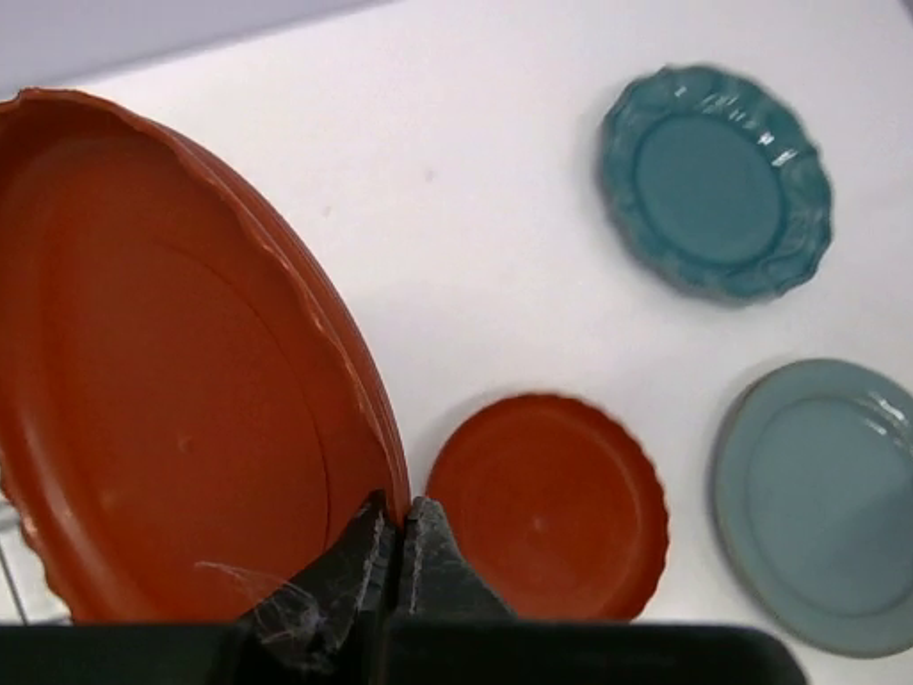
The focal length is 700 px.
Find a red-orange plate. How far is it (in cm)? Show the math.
Location: (549, 493)
Opposite edges: (471, 416), (646, 601)
Size in pixels = √((646 − 471)² + (601 − 416)²) = 255 px
True size ≈ 17.1 cm
Depth = focal length × true size / size in pixels = 700 × 17.1 / 255 = 46.9 cm
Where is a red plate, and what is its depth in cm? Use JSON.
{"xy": [180, 427], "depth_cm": 19.5}
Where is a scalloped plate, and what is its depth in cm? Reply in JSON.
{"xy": [714, 182], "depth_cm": 56.4}
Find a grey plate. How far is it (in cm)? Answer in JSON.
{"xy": [842, 506], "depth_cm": 53.1}
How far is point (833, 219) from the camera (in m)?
0.59
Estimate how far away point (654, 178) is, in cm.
55.1
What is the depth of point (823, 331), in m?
0.56
